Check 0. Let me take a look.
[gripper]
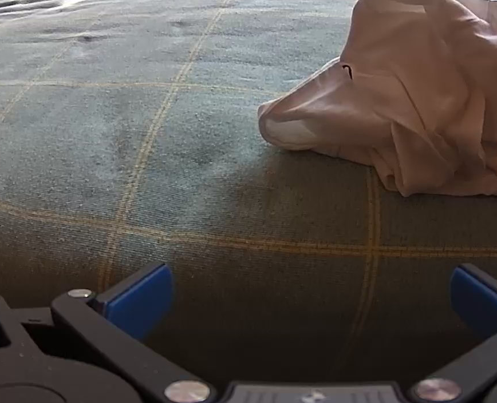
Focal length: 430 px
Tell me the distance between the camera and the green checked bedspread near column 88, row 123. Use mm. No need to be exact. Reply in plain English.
The estimated depth of the green checked bedspread near column 88, row 123 from the camera is 323 mm.
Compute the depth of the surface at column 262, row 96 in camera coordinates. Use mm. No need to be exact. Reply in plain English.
From the look of it, the surface at column 262, row 96 is 336 mm from the camera.
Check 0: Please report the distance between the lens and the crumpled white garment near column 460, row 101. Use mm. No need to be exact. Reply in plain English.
The crumpled white garment near column 460, row 101 lies at roughly 232 mm from the camera.
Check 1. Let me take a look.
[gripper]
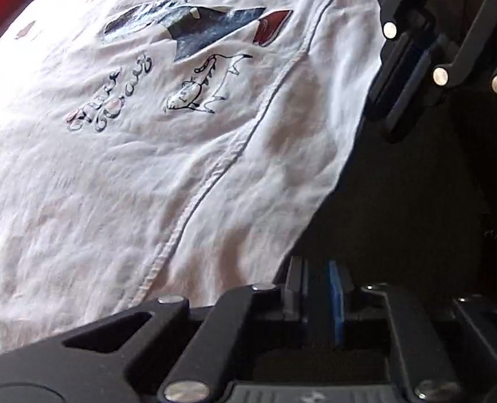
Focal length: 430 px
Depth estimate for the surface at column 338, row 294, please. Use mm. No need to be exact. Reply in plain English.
The distance from the camera to the surface at column 338, row 294 is 111 mm.
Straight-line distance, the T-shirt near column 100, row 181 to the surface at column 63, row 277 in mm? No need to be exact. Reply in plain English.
Between the T-shirt near column 100, row 181 and the surface at column 63, row 277, the distance is 62 mm.
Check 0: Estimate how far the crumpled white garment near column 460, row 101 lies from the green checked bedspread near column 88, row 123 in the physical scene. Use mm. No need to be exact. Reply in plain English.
The straight-line distance between the green checked bedspread near column 88, row 123 and the crumpled white garment near column 460, row 101 is 274 mm.
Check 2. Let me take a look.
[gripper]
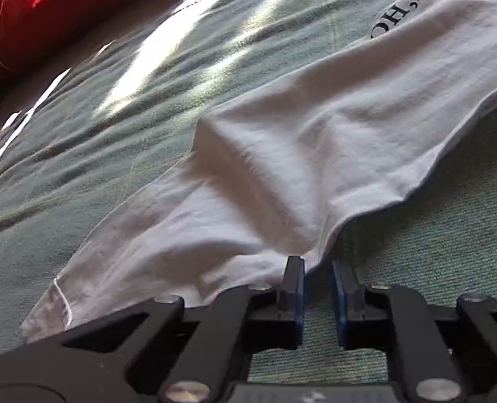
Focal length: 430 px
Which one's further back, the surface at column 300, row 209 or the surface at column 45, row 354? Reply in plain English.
In terms of distance to the camera, between the surface at column 300, row 209 and the surface at column 45, row 354 the larger belongs to the surface at column 300, row 209.
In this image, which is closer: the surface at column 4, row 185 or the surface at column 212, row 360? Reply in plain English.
Checking the surface at column 4, row 185 against the surface at column 212, row 360, the one with less depth is the surface at column 212, row 360.
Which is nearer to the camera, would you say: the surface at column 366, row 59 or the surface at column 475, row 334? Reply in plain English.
Depth-wise, of the surface at column 366, row 59 and the surface at column 475, row 334, the nearer is the surface at column 475, row 334.
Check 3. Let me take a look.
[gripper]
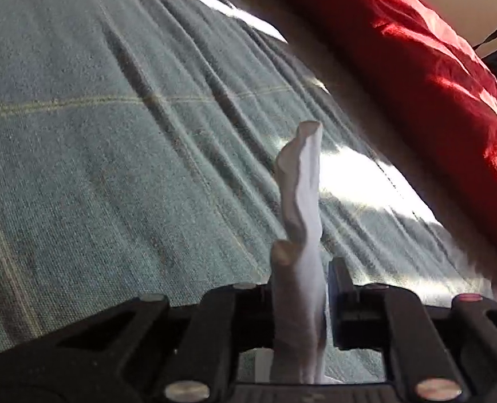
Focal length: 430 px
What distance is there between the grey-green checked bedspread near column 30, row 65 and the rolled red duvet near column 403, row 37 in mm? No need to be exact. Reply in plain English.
Straight-line distance, the grey-green checked bedspread near column 30, row 65 to the rolled red duvet near column 403, row 37: 548 mm.
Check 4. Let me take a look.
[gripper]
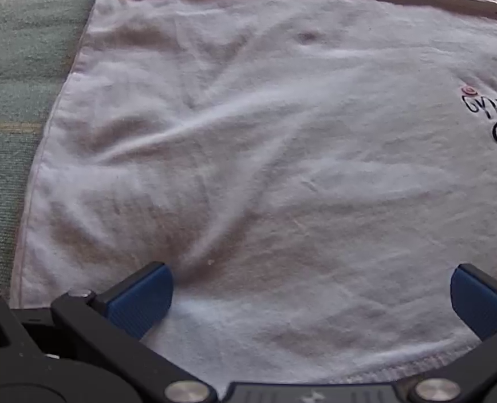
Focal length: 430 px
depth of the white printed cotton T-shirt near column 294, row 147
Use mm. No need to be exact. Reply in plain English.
The white printed cotton T-shirt near column 294, row 147 appears at a camera distance of 194 mm.
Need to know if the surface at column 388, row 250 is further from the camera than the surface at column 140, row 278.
yep
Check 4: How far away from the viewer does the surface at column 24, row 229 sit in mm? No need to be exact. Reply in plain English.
The surface at column 24, row 229 lies at roughly 147 mm from the camera.
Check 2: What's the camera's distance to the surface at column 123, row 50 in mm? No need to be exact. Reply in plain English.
The distance between the lens and the surface at column 123, row 50 is 515 mm.
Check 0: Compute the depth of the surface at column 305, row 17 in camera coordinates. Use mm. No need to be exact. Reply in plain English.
From the look of it, the surface at column 305, row 17 is 427 mm from the camera.
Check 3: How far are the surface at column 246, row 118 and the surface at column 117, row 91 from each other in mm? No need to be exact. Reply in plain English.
The straight-line distance between the surface at column 246, row 118 and the surface at column 117, row 91 is 130 mm.
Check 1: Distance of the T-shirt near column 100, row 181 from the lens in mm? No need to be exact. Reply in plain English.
The image puts the T-shirt near column 100, row 181 at a depth of 245 mm.
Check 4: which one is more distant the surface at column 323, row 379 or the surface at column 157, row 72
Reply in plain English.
Comparing how far the surface at column 323, row 379 and the surface at column 157, row 72 are from the camera, the farther is the surface at column 157, row 72.
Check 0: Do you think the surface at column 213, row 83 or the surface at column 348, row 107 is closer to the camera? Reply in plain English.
Depth-wise, of the surface at column 213, row 83 and the surface at column 348, row 107, the nearer is the surface at column 348, row 107.
